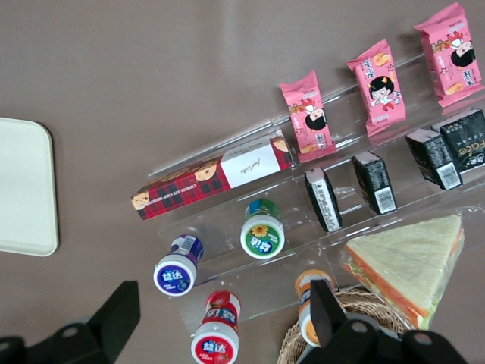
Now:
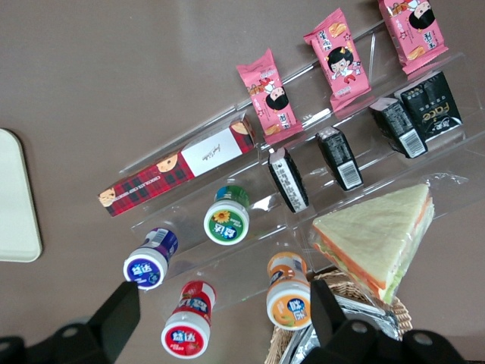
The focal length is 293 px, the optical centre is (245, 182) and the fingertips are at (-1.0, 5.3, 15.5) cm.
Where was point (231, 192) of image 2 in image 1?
[266, 207]
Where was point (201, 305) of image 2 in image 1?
[231, 317]
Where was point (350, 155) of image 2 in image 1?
[388, 181]
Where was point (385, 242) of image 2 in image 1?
[423, 270]
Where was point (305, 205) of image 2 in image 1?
[338, 225]
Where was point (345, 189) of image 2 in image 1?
[378, 213]
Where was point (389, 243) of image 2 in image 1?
[428, 272]
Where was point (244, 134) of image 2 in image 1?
[284, 151]
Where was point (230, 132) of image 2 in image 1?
[271, 148]
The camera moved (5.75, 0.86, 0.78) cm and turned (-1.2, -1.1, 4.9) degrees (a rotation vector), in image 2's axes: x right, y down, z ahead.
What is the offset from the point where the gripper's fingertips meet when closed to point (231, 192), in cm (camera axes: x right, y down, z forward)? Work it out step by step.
Match in image 1: (266, 207)
Lens distortion: small
Without the rotation = (266, 207) rotated by (1.2, 1.1, -4.9) degrees = (273, 199)
Shift in x = 273 − 231 = 42 px
Pixels from centre = 273 − 245 = 28 px
Depth = (focal length × move right − pixels from centre × move ahead) / shift = (293 × 5.75 − 28 × 0.78) / 42 = (1684.75 − 21.84) / 42 = 1662.91 / 42 = 39.6 cm
Right of the camera = (x − centre x) × depth / focal length = (231 − 245) × 39.6 / 293 = -1.9 cm
Down from the camera = (y − centre y) × depth / focal length = (192 − 182) × 39.6 / 293 = 1.4 cm
Offset = (right, down, depth) − fingertips = (-1.9, 1.4, 39.6) − (-1.0, 5.3, 15.5) = (-0.9, -3.9, 24.1) cm
Between the fingers? no
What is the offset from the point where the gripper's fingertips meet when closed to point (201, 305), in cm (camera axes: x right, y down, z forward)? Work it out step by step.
Match in image 1: (231, 317)
Lens distortion: small
Without the rotation = (231, 317) rotated by (1.2, 1.1, -4.9) degrees = (248, 310)
Shift in x = 248 − 201 = 47 px
Pixels from centre = 248 − 245 = 3 px
Depth = (focal length × move right − pixels from centre × move ahead) / shift = (293 × 5.75 − 3 × 0.78) / 47 = (1684.75 − 2.34) / 47 = 1682.41 / 47 = 35.8 cm
Right of the camera ≈ -5.4 cm
Down from the camera ≈ 15.2 cm
Offset = (right, down, depth) − fingertips = (-5.4, 15.2, 35.8) − (-1.0, 5.3, 15.5) = (-4.4, 9.9, 20.3) cm
Between the fingers? no
